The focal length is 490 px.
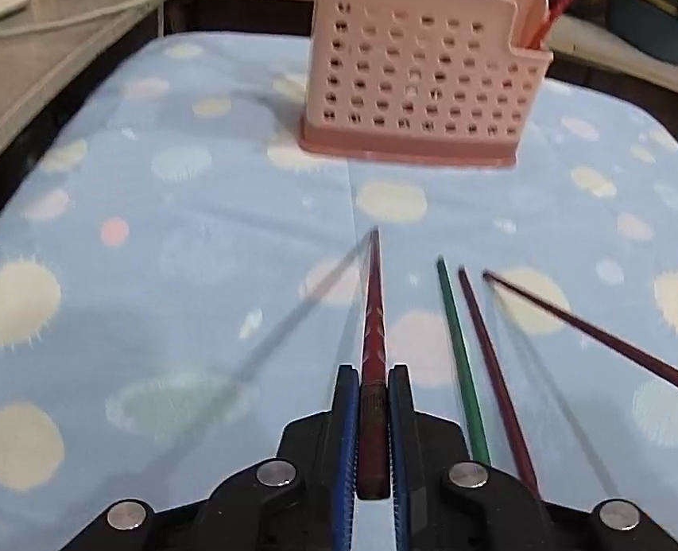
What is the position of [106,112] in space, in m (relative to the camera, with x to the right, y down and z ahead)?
(-0.207, -0.140, 0.380)

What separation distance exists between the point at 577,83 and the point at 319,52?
647mm

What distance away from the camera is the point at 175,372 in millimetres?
232

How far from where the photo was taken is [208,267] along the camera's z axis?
28.0cm

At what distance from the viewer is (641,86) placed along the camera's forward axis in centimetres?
74.8

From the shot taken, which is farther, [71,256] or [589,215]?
[589,215]

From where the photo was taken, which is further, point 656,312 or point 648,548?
point 656,312

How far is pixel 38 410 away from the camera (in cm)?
20.4

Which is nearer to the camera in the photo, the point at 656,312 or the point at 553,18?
the point at 656,312

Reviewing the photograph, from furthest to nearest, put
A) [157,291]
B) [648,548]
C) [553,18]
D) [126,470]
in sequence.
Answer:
[553,18]
[157,291]
[126,470]
[648,548]

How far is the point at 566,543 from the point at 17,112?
1.197 ft

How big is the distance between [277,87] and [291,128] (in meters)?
0.075

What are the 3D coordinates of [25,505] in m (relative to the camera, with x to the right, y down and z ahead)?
(-0.145, 0.106, 0.171)

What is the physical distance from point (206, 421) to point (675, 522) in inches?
9.83

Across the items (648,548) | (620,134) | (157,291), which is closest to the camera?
(648,548)

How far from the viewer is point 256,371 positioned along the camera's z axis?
0.239 m

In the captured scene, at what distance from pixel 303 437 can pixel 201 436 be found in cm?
13.9

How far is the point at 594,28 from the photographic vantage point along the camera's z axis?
749 millimetres

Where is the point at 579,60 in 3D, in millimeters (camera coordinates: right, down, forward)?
(378, -339, 651)

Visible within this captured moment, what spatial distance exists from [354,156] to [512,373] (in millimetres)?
205

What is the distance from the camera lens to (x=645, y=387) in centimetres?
25.1

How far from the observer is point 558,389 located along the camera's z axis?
0.812 feet

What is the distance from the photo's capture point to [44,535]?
0.540ft
